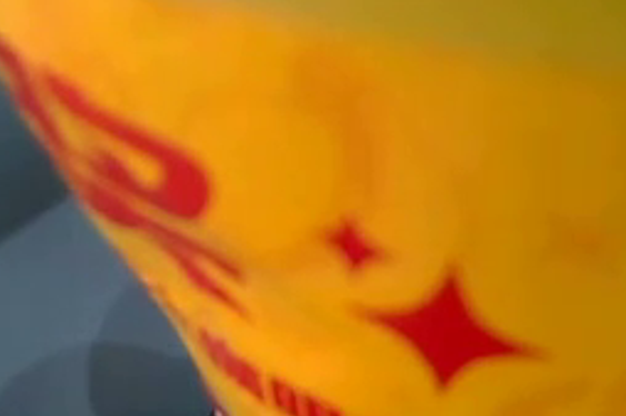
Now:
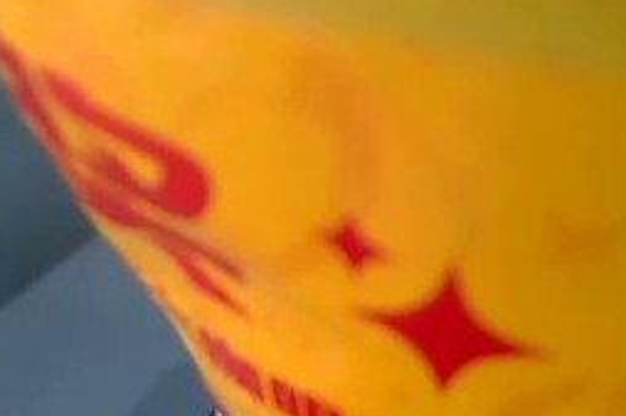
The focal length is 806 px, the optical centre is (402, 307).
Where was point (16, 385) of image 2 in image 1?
[31, 315]
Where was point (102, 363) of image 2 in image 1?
[125, 299]
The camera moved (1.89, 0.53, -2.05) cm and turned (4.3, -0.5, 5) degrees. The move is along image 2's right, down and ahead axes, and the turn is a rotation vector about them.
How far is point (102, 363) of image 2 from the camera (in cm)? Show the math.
Same point in image 1: (125, 299)
Lens distortion: small
Without the rotation = (125, 299) rotated by (-4.3, 0.5, -5) degrees = (135, 383)
Parallax in x = 135 - 102 = 33 px
Pixels from centre = 135 - 402 = -267 px
Depth = (focal length · move right - pixels from centre · move ahead) / parallax = (806 · 1.89 - (-267) · (-2.05)) / 33 = (1523.34 - 547.35) / 33 = 975.99 / 33 = 29.6 cm
